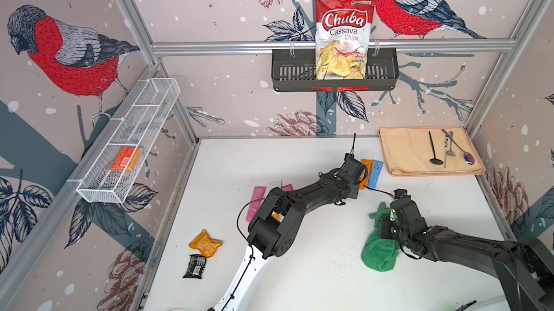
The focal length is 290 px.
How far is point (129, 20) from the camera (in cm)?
85.5
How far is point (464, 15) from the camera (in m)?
0.909
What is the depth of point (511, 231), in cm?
100.4
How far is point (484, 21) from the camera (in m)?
0.911
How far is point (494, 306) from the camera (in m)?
0.544
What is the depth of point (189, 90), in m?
1.089
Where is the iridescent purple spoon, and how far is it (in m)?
(469, 159), 1.142 m
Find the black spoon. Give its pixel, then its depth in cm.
(436, 161), 113.5 cm
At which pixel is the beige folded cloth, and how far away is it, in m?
(407, 150), 1.183 m
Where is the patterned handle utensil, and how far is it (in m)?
(447, 136), 1.224 m
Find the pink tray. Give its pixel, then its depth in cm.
(436, 150), 117.5 cm
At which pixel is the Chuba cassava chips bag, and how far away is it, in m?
(343, 23), 0.864 m
